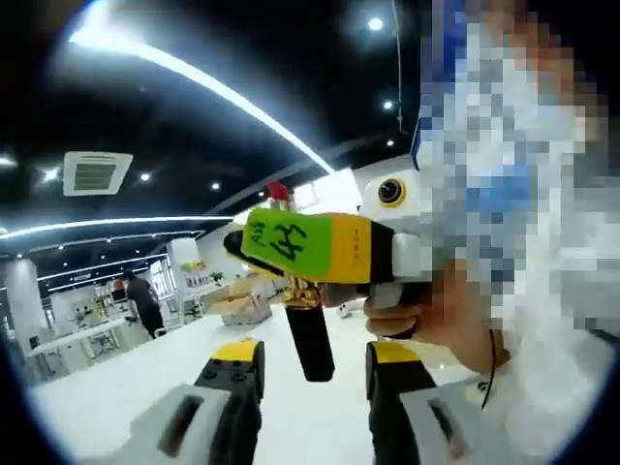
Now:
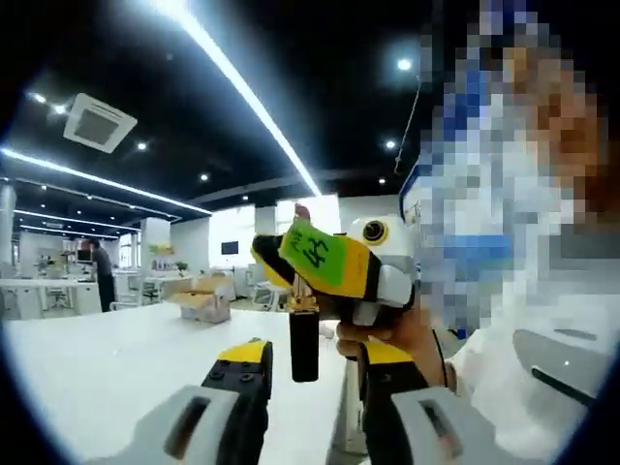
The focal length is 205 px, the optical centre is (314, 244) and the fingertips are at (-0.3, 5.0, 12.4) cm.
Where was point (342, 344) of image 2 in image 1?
[372, 324]
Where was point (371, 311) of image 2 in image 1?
[392, 291]
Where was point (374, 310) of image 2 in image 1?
[395, 289]
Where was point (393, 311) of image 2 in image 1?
[419, 286]
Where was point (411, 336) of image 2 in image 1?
[449, 304]
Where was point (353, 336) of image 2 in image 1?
[387, 313]
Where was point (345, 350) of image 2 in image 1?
[379, 329]
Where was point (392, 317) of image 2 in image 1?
[419, 293]
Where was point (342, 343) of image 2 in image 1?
[372, 323]
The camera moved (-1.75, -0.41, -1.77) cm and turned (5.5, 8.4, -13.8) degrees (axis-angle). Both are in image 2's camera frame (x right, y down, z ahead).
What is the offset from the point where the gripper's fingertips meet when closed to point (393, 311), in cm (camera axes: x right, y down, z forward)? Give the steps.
In image 1: (419, 286)
Lens distortion: too large to triangulate
Depth ≈ 18.5 cm
Right of the camera ≈ 7.9 cm
Down from the camera ≈ 6.7 cm
From the fingertips = (right, down, depth) − fingertips = (7.9, 6.7, 18.5) − (-0.3, 5.0, 12.4) = (8.2, 1.7, 6.1) cm
If I closed now, would that point be between the fingertips? no
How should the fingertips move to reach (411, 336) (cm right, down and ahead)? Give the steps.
In image 1: (449, 304)
Lens distortion: too large to triangulate
Depth ≈ 17.4 cm
Right of the camera ≈ 9.8 cm
Down from the camera ≈ 9.3 cm
From the fingertips = (right, down, depth) − fingertips = (9.8, 9.3, 17.4) − (-0.3, 5.0, 12.4) = (10.1, 4.3, 5.0) cm
If I closed now, would that point be between the fingertips? no
